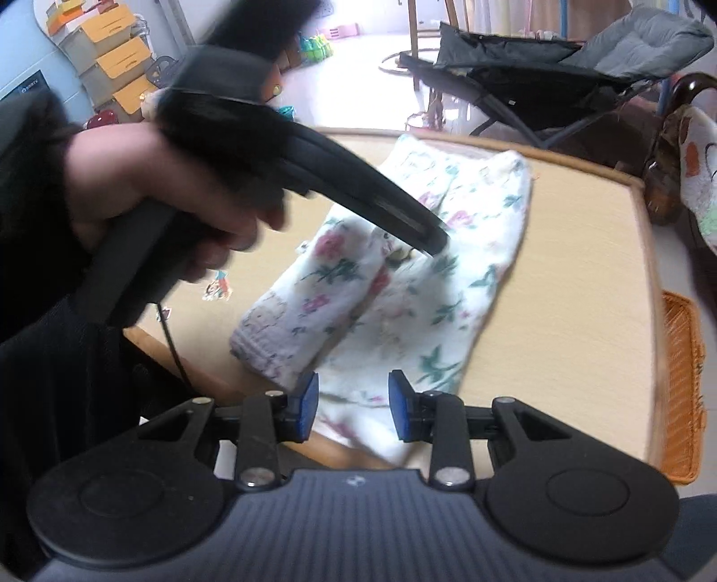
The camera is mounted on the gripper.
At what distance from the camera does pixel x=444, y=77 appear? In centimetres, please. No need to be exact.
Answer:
approx. 62 cm
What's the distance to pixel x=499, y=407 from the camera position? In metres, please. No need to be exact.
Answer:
approx. 0.09 m
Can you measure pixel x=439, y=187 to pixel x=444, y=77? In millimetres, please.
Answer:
approx. 538 mm
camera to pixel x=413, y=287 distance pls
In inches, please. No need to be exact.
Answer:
approx. 9 in
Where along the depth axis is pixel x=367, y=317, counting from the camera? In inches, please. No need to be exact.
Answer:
approx. 9 in
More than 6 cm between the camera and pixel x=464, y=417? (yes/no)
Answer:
yes
